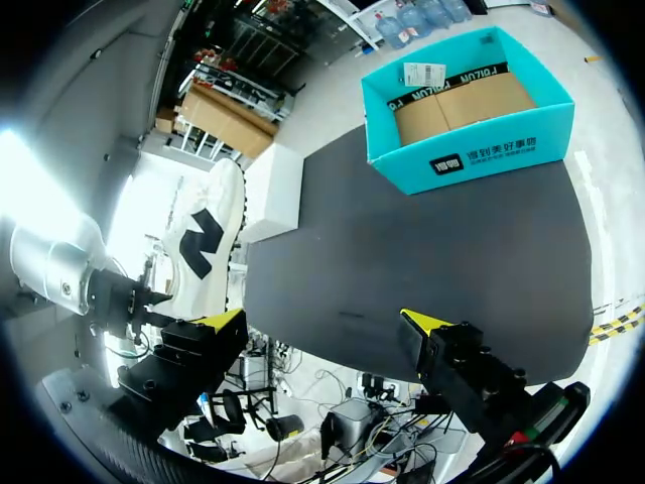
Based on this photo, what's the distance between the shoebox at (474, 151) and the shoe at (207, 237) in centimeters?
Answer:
44.6
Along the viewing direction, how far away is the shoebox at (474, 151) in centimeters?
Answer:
26.5
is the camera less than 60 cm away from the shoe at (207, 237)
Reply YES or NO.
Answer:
YES.
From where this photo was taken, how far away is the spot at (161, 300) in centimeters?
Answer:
25.8
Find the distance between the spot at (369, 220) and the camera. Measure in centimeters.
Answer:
52.5
